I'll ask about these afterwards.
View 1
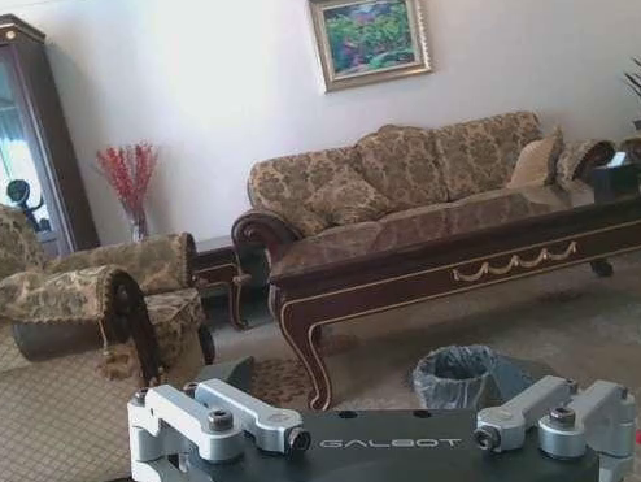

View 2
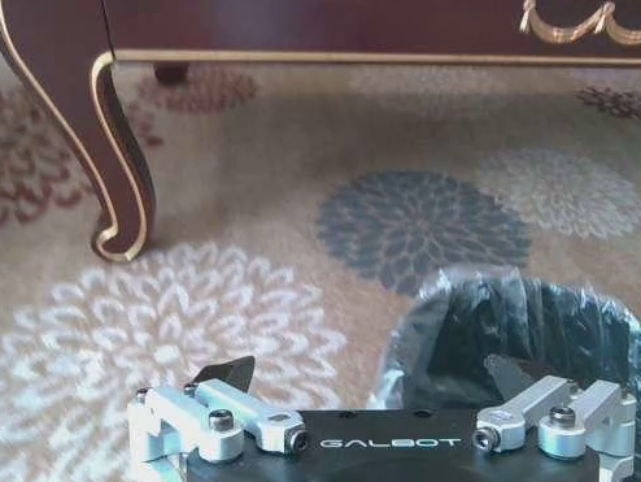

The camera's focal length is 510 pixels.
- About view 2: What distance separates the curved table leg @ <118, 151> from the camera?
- 0.69 metres
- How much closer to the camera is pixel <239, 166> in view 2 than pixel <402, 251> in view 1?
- 0.65 metres
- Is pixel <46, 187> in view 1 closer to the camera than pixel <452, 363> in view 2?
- No
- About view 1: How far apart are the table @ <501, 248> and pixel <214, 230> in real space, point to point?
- 2.45 metres
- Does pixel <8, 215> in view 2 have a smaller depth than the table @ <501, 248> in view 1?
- Yes
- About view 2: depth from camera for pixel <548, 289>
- 0.40 metres
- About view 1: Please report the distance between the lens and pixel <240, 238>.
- 2.80 metres
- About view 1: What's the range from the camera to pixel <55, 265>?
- 2.15 metres
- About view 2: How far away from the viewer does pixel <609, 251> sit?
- 0.86 metres
